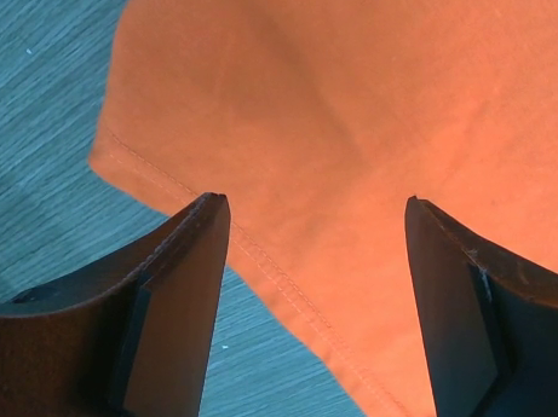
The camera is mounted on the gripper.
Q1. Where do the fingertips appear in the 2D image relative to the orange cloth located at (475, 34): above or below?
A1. In the 2D image, the fingertips are below the orange cloth located at (475, 34).

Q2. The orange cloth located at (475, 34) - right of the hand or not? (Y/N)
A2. Y

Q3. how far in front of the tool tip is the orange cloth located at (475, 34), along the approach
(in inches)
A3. Something like 2.0 in.

